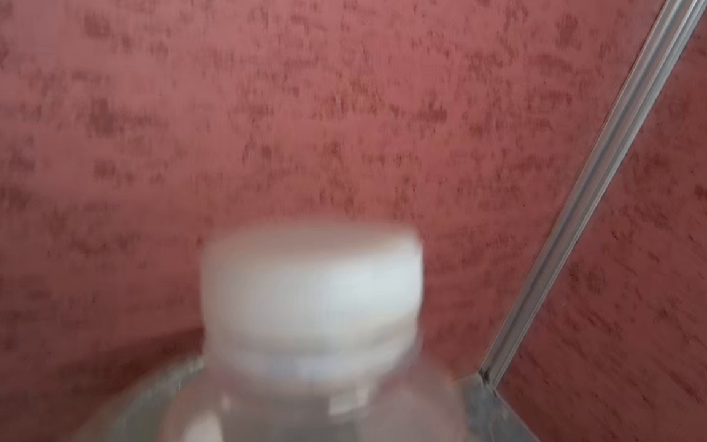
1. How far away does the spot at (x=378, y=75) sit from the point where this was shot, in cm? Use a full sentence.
The z-distance from the camera to the spot at (x=378, y=75) is 36.6cm.
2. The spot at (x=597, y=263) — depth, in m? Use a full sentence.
Seen from the camera, the spot at (x=597, y=263) lies at a depth of 0.647m.
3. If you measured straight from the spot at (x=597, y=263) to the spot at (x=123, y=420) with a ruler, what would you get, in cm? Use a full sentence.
The distance of the spot at (x=597, y=263) from the spot at (x=123, y=420) is about 66.3cm.
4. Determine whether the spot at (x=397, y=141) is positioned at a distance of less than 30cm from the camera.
No
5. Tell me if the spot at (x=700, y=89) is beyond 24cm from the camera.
Yes
